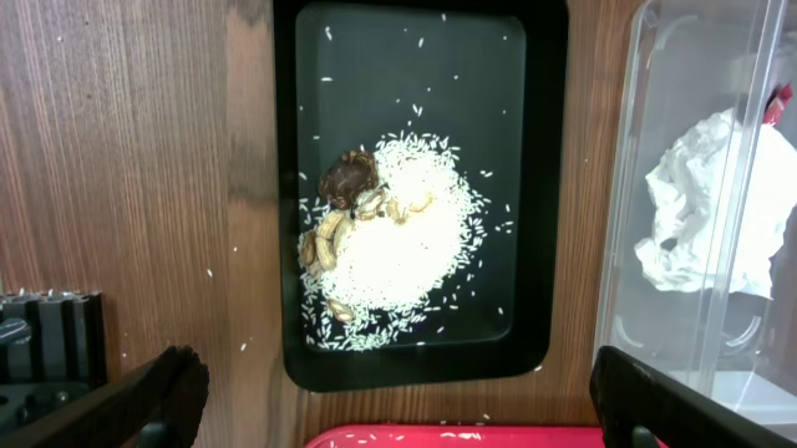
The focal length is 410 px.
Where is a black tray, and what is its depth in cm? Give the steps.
Pixel: (411, 366)
Edge pixels: (279, 196), (558, 196)
Size in the image = 558 - 279 = 279 px
Real size ≈ 21.0 cm
Distance = focal length · real size / size in the image = 410 · 21.0 / 279 = 30.9 cm
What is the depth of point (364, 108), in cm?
28.6
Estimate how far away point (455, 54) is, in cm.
29.1
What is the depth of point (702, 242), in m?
0.312
